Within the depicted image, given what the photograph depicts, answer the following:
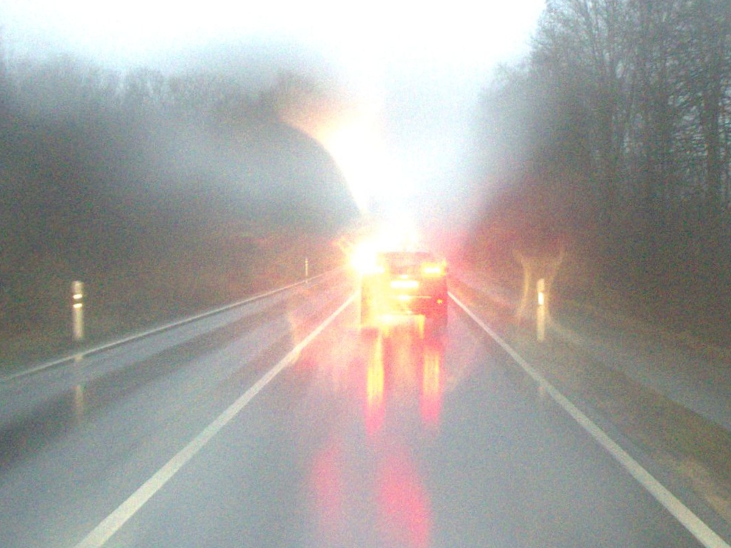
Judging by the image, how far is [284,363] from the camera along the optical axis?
15823 mm

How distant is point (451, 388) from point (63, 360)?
805cm

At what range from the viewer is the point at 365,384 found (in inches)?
892

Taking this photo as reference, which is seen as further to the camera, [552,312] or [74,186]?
[74,186]

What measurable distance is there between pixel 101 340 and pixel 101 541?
1526 cm

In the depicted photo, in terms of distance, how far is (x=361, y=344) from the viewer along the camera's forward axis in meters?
22.7

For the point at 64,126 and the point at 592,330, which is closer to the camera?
the point at 592,330

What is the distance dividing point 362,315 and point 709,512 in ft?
52.2

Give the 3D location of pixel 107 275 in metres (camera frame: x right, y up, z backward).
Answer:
(-4.53, -0.02, -21.19)

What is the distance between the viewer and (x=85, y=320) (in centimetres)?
2123

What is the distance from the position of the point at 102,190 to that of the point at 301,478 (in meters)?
35.3

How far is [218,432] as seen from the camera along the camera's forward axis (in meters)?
10.2

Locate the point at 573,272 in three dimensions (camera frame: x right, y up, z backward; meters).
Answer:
(3.70, 0.03, -20.98)

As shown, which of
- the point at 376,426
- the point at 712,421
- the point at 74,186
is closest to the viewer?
the point at 712,421

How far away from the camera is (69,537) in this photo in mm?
6329

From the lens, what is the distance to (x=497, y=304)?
21.1 metres

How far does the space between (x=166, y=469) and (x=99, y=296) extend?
44.1 feet

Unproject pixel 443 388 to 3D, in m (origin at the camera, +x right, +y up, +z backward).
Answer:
(1.50, -2.07, -22.72)

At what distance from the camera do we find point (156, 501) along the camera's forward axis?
752 centimetres

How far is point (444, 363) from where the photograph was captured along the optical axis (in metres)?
22.8

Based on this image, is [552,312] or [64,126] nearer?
[552,312]

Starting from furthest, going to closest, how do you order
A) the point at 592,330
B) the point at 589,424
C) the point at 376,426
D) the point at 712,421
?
the point at 376,426
the point at 592,330
the point at 712,421
the point at 589,424

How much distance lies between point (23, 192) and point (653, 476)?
3144cm
